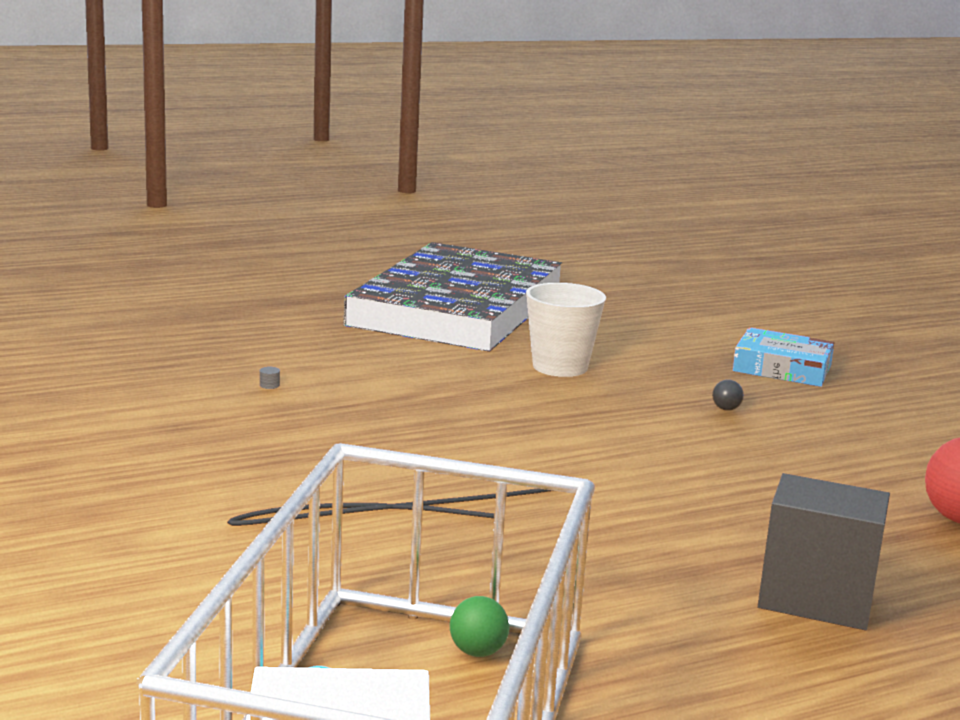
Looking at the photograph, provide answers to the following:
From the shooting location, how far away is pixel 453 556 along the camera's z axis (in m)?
1.081

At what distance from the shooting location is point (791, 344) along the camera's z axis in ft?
4.943

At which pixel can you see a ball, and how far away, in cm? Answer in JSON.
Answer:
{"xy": [479, 626], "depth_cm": 93.0}

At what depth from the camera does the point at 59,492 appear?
3.760ft

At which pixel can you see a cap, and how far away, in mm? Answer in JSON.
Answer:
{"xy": [269, 377], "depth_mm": 1375}

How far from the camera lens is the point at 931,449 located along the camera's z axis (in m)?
1.330

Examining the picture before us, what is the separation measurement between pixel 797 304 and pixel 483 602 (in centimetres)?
91.0

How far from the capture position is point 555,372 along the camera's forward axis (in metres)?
1.455

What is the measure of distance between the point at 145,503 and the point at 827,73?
9.261 feet

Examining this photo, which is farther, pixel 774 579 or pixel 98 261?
pixel 98 261

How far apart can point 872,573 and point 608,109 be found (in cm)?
204.2

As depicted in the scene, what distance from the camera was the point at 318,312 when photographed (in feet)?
5.266

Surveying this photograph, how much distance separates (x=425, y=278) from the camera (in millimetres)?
1630

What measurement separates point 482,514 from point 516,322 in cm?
47.9

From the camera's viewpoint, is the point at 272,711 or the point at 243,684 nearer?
the point at 272,711

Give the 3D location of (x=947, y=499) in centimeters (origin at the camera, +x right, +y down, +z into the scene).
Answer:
(37.8, 11.3, 115.8)

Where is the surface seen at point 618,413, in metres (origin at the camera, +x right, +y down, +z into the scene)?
(0.132, 0.051, 1.371)

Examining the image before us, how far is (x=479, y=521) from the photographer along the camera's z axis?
44.84 inches

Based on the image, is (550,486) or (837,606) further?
(837,606)
